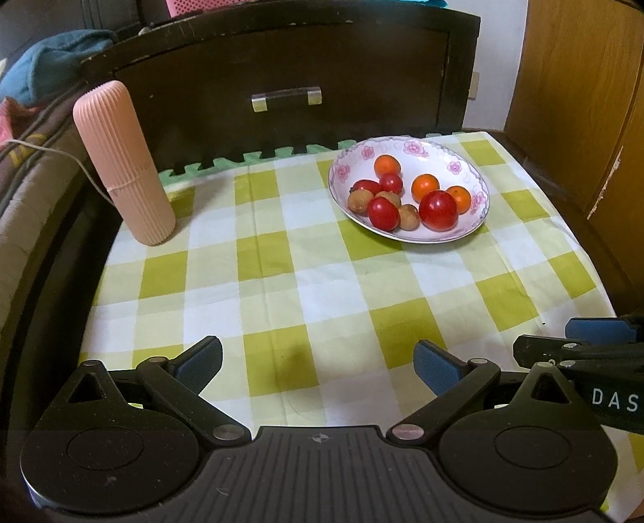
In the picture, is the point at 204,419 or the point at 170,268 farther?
the point at 170,268

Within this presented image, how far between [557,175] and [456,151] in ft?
1.780

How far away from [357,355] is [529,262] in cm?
22.4

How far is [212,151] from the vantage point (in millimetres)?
411

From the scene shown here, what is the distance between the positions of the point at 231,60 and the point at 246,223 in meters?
0.217

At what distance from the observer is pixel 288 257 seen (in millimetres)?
307

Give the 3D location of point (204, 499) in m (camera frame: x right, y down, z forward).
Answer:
(-0.020, 0.041, 0.037)

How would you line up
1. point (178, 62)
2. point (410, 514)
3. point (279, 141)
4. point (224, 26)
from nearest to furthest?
point (410, 514), point (224, 26), point (178, 62), point (279, 141)

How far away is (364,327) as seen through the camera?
10.15 inches

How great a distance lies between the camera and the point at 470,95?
760 millimetres

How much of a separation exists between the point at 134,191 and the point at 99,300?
0.129m

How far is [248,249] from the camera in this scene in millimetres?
316

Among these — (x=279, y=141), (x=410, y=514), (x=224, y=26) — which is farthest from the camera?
(x=279, y=141)

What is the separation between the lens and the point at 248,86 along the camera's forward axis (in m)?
0.348

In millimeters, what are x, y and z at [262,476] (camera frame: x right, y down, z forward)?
(-11, 40, 45)

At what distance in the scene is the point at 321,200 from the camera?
356 mm

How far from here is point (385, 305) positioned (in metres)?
0.270

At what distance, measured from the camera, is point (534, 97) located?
2.137ft

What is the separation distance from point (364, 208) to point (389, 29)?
25.3 centimetres

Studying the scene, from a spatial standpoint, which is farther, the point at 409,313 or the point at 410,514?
the point at 409,313

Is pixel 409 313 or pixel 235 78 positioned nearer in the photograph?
pixel 409 313

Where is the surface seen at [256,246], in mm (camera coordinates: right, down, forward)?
(-69, -16, 318)

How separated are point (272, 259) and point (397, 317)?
0.135 meters
